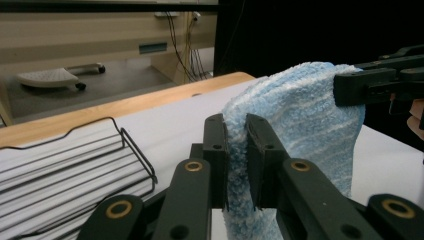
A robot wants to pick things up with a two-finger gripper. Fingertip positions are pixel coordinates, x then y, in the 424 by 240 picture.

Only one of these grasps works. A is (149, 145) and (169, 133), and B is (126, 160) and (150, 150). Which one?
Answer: B

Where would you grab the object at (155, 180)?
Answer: [[132, 162], [148, 154]]

